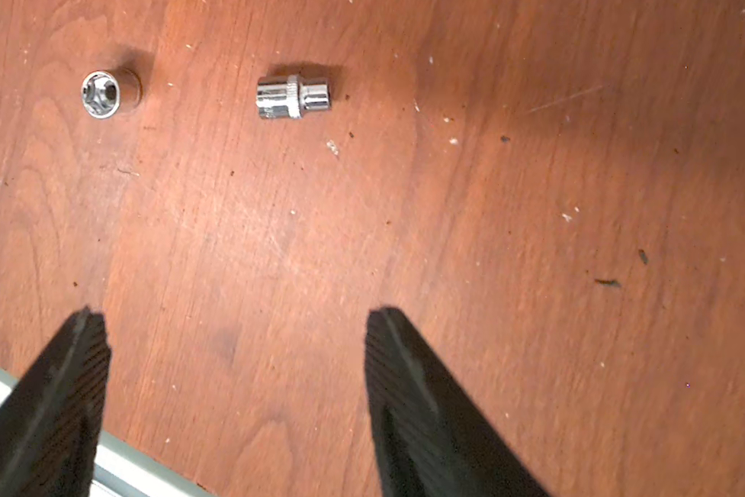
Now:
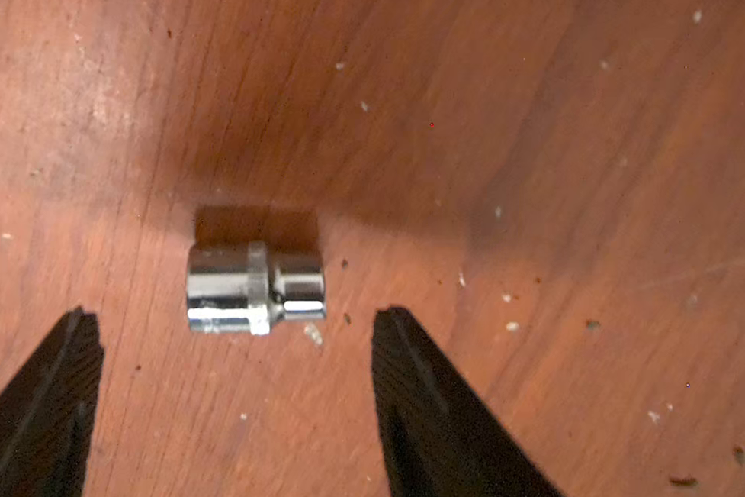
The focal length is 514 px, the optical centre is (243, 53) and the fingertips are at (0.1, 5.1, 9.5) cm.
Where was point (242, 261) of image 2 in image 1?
[284, 80]
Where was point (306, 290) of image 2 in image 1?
[317, 93]
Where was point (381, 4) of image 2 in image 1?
out of view
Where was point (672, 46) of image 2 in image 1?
out of view
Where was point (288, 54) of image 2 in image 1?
out of view
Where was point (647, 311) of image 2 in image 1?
[538, 129]
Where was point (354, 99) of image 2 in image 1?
out of view
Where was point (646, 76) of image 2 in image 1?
out of view
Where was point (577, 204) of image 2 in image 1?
[476, 53]
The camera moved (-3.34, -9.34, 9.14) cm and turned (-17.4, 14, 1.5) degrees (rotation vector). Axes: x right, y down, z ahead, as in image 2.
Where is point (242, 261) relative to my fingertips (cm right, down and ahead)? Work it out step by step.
Same point in image 1: (284, 80)
Lens distortion: small
With the camera's turn undone = (284, 80) rotated by (17.4, -14, -1.5) degrees = (154, -80)
Parallax in y = -80 - 261 = -341 px
Pixels from centre = -80 - 53 = -133 px
Depth = (focal length * move down - pixels from centre * move ahead) / parallax = (514 * (-9.34) - (-133) * 9.14) / (-341) = (-4800.76 - (-1215.62)) / (-341) = -3585.14 / (-341) = 10.5 cm
Right of the camera: about 0.0 cm
Down from the camera: about 4.0 cm
Offset = (right, down, depth) - fingertips = (0.0, 4.0, 10.5) - (0.1, 5.1, 9.5) = (-0.1, -1.1, 1.0) cm
Would closing now pinch that exact spot? maybe
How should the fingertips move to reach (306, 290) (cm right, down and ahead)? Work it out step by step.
Same point in image 1: (317, 93)
Lens distortion: small
With the camera's turn undone = (317, 93) rotated by (17.4, -14, -1.5) degrees = (189, -66)
Parallax in y = -66 - 290 = -356 px
Pixels from centre = -66 - 53 = -119 px
Depth = (focal length * move down - pixels from centre * move ahead) / parallax = (514 * (-9.34) - (-119) * 9.14) / (-356) = (-4800.76 - (-1087.66)) / (-356) = -3713.1 / (-356) = 10.4 cm
Right of the camera: about 1.3 cm
Down from the camera: about 4.5 cm
Offset = (right, down, depth) - fingertips = (1.3, 4.5, 10.4) - (0.1, 5.1, 9.5) = (1.2, -0.6, 0.9) cm
Would closing now pinch that exact spot? maybe
